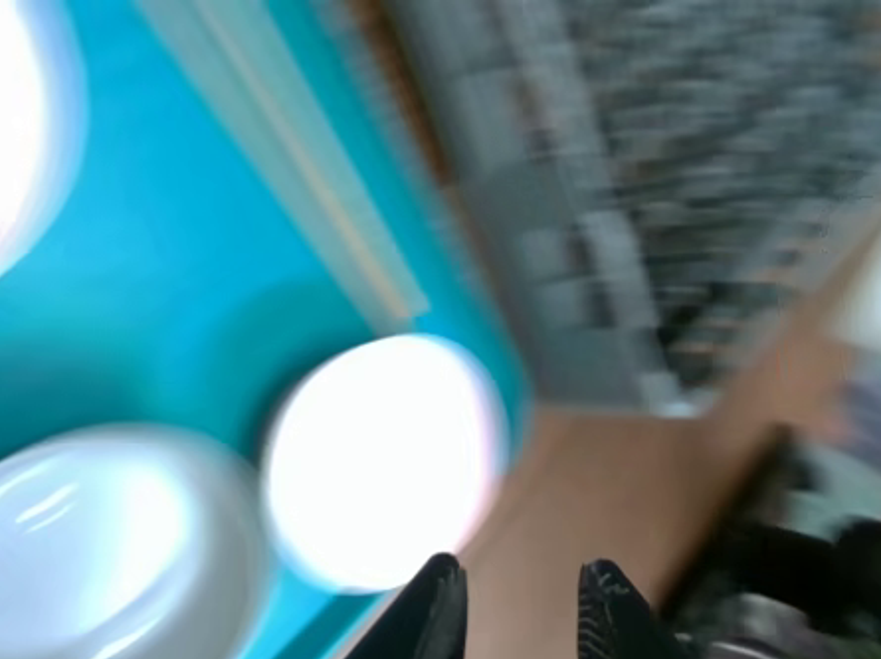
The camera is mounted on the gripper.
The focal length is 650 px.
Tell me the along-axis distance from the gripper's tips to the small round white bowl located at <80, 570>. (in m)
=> 0.125 m ahead.
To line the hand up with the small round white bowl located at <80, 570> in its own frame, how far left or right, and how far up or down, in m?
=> Move the gripper 0.182 m left and 0.121 m down.
